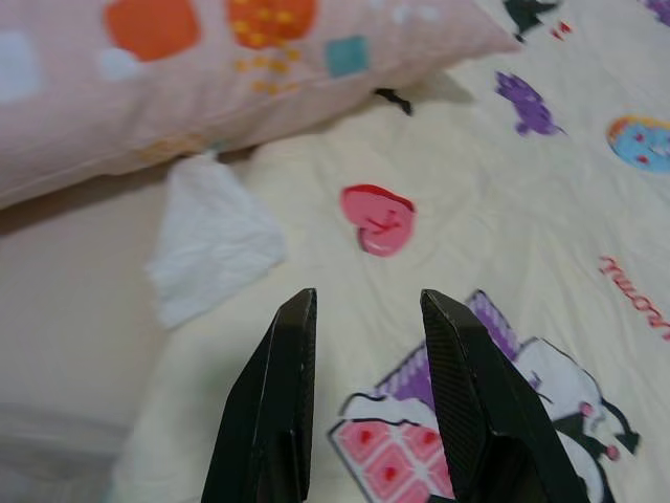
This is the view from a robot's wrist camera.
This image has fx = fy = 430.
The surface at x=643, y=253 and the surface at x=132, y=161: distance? Approximately 510 mm
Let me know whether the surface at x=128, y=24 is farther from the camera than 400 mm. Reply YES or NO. NO
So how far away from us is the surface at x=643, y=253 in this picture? Approximately 444 mm
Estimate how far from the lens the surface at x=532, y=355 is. Approximately 357 mm
